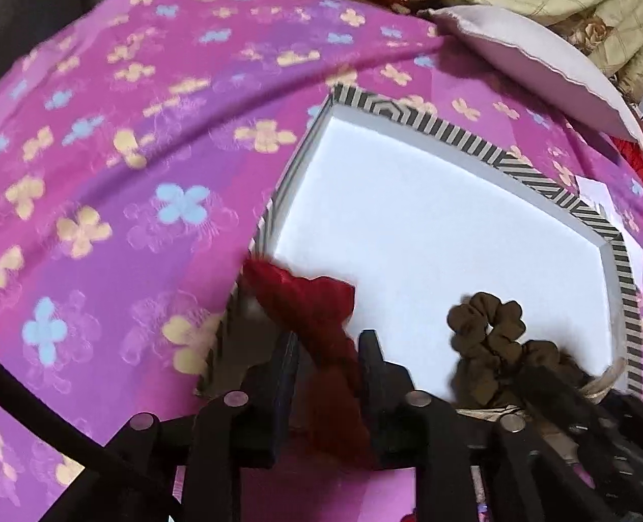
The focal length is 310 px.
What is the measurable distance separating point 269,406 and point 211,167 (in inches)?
6.92

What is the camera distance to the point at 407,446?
67mm

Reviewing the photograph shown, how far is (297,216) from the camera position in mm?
195

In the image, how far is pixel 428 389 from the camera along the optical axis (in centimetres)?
16.1

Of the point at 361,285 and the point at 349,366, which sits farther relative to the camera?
the point at 361,285

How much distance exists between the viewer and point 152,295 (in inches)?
6.28

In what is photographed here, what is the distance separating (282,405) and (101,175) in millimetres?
197

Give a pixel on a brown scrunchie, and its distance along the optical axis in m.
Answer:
(487,340), 0.157 m

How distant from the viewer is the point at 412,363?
0.549ft

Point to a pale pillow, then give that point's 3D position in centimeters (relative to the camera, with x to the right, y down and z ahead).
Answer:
(533, 65), at (27.3, -25.5, 27.8)

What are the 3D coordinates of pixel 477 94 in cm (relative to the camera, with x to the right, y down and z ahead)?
(20.1, -21.7, 32.9)

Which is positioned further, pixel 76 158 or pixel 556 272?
pixel 556 272

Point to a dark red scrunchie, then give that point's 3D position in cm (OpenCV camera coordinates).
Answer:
(324, 319), at (0.1, 2.7, 14.1)

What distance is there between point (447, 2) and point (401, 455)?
32.16 inches

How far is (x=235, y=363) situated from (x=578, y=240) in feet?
1.094

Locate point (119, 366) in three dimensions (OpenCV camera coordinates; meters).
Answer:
(-0.111, 0.057, 0.139)

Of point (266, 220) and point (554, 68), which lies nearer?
point (266, 220)

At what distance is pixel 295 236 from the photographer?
18.9 cm

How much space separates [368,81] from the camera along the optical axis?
286 mm

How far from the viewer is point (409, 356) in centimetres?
16.9
